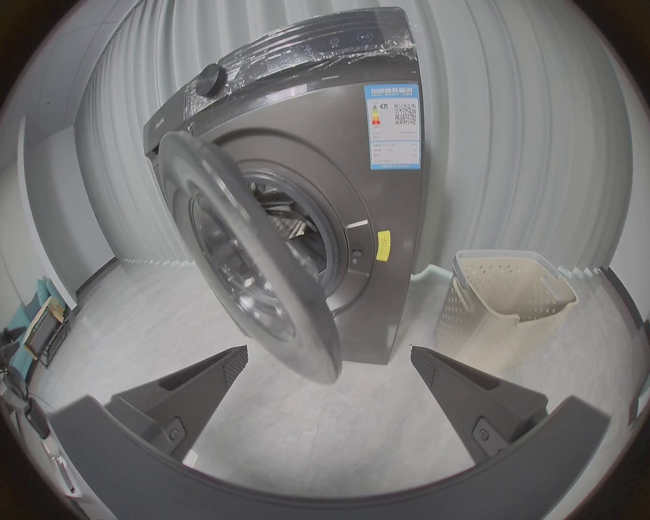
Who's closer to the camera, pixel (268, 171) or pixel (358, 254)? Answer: pixel (268, 171)
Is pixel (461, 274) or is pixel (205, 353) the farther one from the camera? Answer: pixel (205, 353)
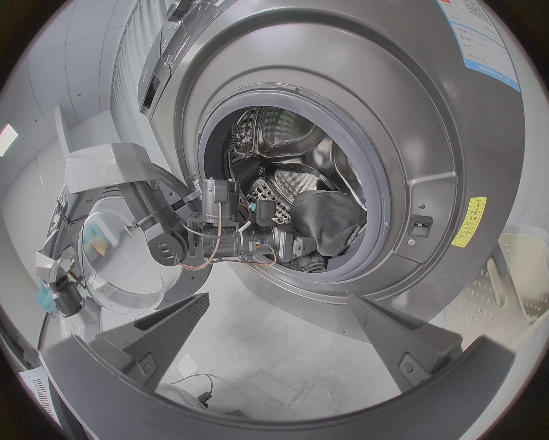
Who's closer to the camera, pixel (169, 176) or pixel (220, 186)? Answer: pixel (220, 186)
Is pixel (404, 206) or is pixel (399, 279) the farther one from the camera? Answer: pixel (399, 279)
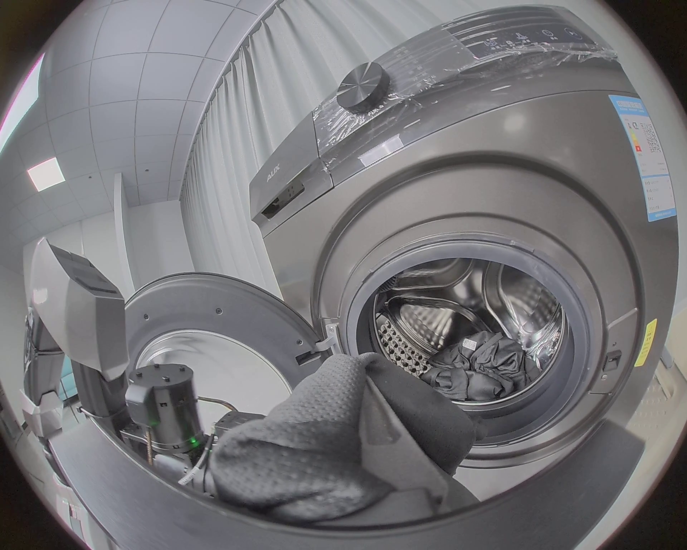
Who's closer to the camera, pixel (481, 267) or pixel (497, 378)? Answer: pixel (497, 378)
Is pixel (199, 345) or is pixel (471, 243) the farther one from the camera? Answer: pixel (199, 345)
